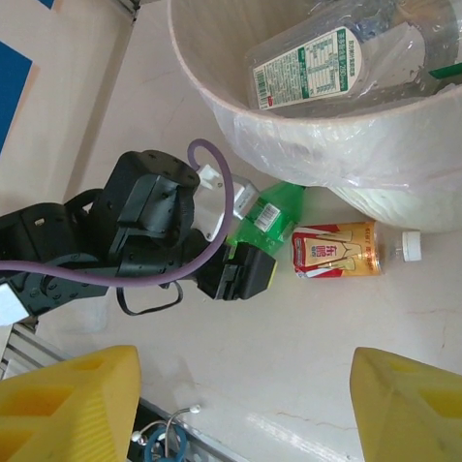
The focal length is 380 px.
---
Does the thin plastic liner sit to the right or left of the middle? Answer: right
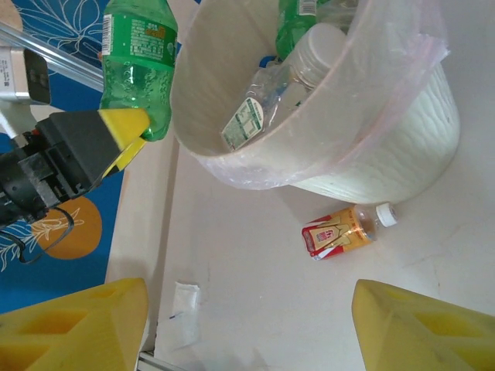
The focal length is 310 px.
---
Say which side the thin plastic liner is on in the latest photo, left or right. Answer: right
